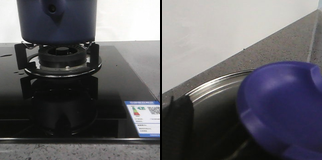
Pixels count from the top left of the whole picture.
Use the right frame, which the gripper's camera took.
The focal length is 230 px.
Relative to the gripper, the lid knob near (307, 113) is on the right.
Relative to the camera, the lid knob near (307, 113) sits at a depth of 10.6 cm.
